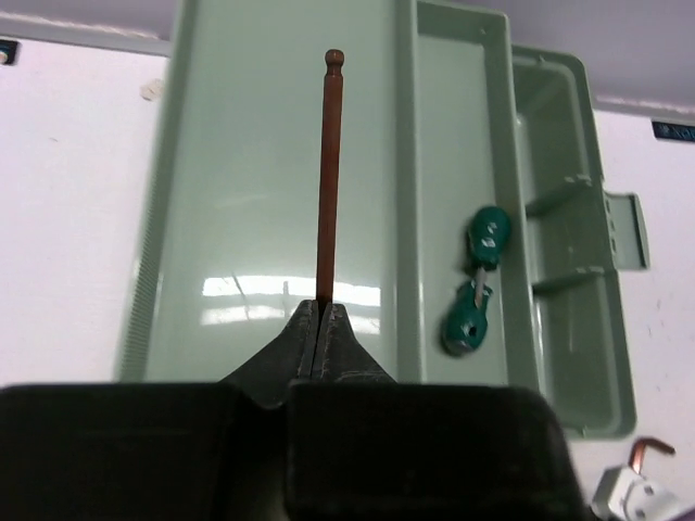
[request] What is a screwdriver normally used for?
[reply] A screwdriver is normally used for tightening or loosening screws.
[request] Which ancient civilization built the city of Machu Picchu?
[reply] Machu Picchu was built by the Inca civilization.
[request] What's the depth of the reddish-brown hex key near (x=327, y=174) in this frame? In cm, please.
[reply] about 14.2 cm
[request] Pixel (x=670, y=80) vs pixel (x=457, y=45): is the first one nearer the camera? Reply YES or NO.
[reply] NO
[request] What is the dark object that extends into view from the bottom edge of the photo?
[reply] A black robotic gripper.
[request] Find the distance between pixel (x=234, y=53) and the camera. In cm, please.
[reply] about 32.1 cm
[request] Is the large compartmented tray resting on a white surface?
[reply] Yes, it is.
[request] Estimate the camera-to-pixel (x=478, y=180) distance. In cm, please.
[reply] about 40.0 cm
